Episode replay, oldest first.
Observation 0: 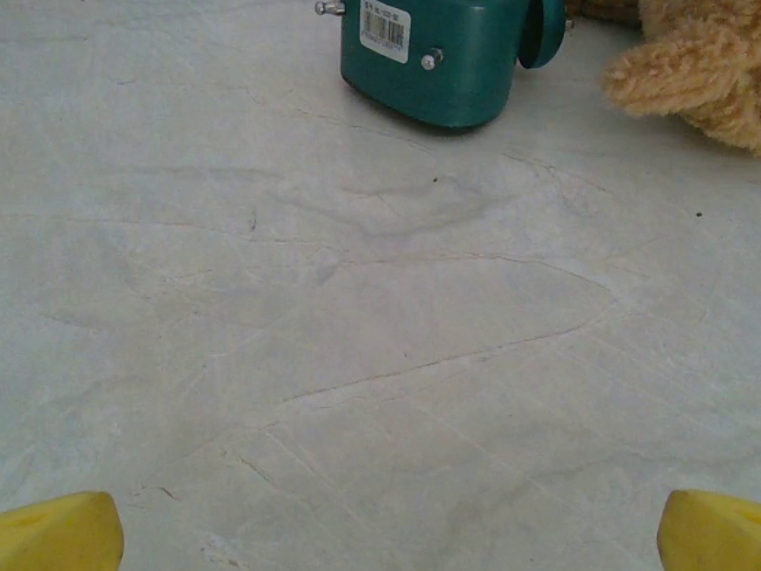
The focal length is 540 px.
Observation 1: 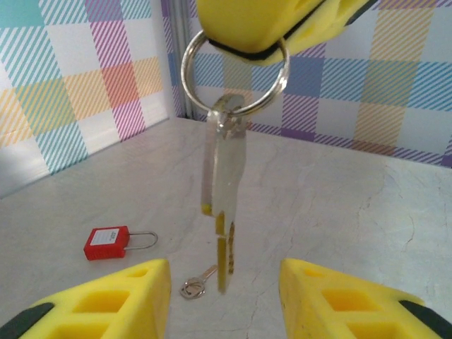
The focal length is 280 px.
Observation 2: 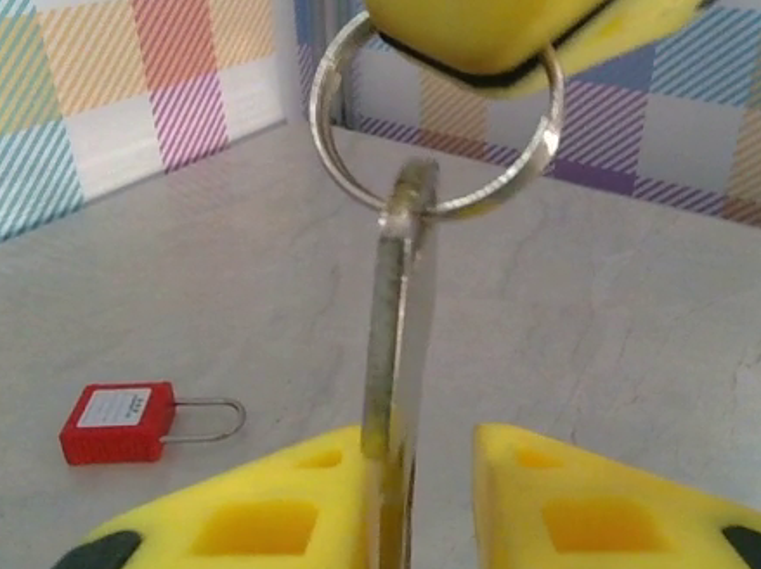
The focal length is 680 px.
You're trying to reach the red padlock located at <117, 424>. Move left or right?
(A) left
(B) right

(A)

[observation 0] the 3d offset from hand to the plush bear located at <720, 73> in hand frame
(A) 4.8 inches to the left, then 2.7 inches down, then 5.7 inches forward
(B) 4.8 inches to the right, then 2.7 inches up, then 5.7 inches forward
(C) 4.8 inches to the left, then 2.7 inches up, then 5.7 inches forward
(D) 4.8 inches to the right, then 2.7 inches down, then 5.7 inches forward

(B)

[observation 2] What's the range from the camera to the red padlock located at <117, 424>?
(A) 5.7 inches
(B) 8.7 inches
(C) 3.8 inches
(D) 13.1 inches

(D)

